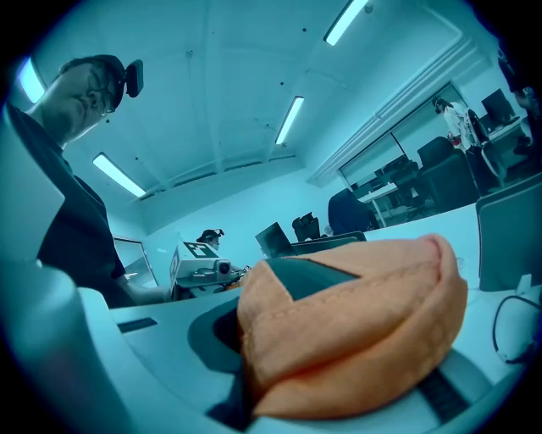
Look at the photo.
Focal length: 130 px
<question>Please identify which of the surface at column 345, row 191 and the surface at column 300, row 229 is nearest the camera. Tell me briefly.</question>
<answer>Closer: the surface at column 345, row 191</answer>
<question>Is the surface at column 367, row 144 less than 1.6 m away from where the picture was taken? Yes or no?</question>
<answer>No</answer>
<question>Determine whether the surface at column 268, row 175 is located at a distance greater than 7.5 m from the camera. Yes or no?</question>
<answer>No</answer>
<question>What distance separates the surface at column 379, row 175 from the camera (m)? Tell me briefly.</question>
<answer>Approximately 2.41 m.</answer>
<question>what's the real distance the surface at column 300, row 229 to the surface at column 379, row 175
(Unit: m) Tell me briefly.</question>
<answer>They're about 2.38 m apart.</answer>
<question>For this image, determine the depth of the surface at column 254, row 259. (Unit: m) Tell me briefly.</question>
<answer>Roughly 2.77 m.</answer>
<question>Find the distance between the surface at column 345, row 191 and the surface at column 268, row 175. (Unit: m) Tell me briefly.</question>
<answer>Looks like 2.66 m.</answer>
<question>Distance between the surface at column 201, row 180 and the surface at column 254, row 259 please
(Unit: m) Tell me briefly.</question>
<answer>About 2.42 m.</answer>
